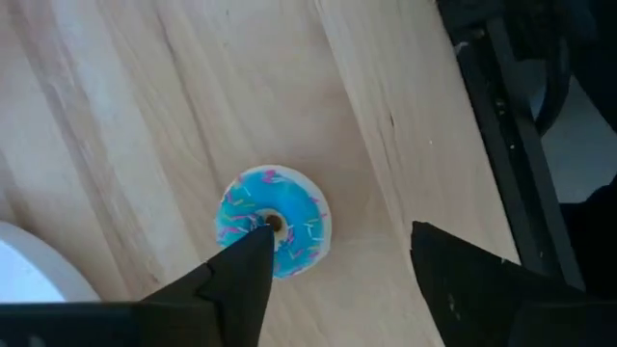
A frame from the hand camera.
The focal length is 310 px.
Euclidean distance, fingertips → the small blue donut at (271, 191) in centimeters?
~3.1 cm.
